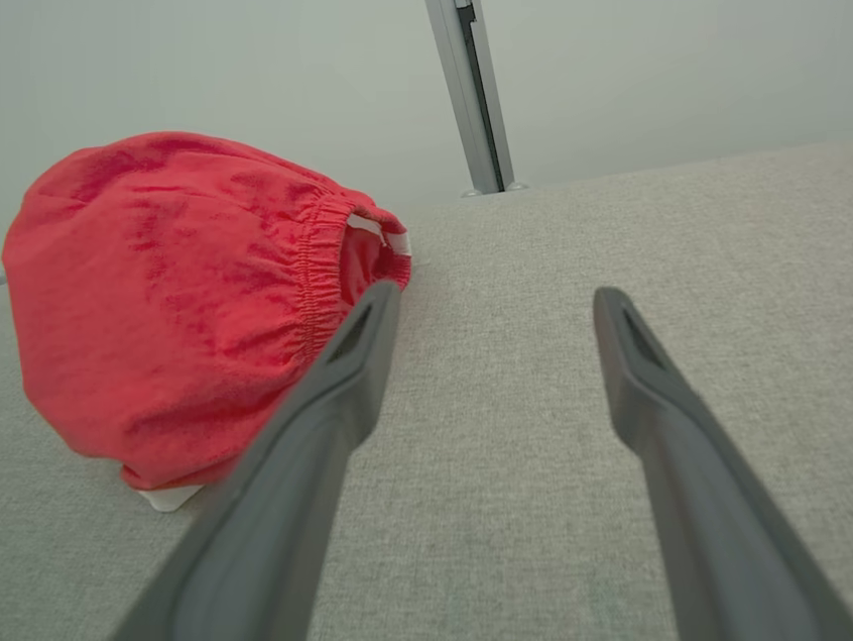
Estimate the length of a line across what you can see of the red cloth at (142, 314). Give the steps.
True span ≈ 14.4 cm
Opposite edges: (45, 418), (288, 161)
Span in pixels = √((288 − 45)² + (418 − 161)²) = 354 px
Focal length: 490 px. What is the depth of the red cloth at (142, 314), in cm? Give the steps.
Distance from the camera = focal length × true span / span in pixels = 490 × 14.4 / 354 = 19.9 cm
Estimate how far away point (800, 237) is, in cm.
28.8
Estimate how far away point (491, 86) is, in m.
0.665
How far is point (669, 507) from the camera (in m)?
0.069
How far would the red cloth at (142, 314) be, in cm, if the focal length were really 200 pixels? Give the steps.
Distance from the camera = focal length × true span / span in pixels = 200 × 14.4 / 354 = 8.1 cm
